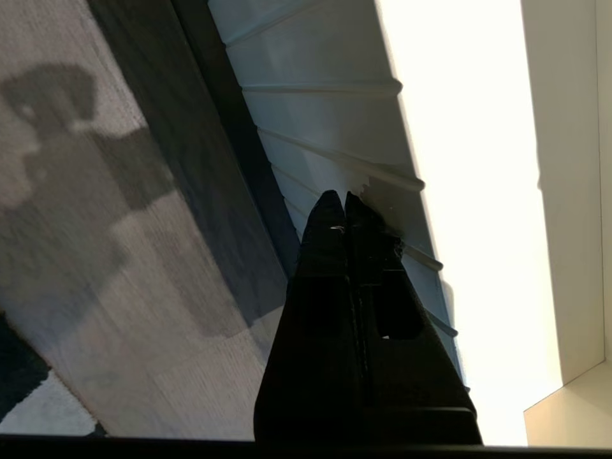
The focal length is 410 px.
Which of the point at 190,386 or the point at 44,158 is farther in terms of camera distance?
the point at 190,386

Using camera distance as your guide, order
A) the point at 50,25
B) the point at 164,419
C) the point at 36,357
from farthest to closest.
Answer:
the point at 164,419 → the point at 36,357 → the point at 50,25

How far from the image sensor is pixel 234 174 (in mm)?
496

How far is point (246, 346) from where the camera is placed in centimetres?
57.1

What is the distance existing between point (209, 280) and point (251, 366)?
15.0 cm

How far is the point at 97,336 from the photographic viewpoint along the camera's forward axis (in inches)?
19.35

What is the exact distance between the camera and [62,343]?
1.569 feet

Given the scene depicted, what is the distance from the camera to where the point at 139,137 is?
1.464ft

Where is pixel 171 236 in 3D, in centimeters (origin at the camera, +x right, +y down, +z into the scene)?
(-16.2, 0.8, 49.1)

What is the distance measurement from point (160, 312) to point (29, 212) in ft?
0.60

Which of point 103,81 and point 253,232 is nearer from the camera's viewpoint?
point 103,81

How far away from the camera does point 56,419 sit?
49.8 cm

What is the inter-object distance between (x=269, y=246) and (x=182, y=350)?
7.07 inches

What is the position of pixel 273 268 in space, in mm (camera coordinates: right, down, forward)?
(-44, 53, 550)

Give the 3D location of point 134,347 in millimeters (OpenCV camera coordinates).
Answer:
(-216, 149, 512)

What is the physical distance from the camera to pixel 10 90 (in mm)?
393

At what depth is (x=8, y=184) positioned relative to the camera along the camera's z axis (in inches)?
16.34

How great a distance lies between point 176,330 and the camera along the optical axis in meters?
0.53

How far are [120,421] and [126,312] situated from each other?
0.511 ft

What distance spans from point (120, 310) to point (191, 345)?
0.337ft

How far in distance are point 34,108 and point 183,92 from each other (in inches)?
5.80

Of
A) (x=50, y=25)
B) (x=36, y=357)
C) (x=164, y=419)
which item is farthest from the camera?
(x=164, y=419)

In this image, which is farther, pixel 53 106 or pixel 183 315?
pixel 183 315
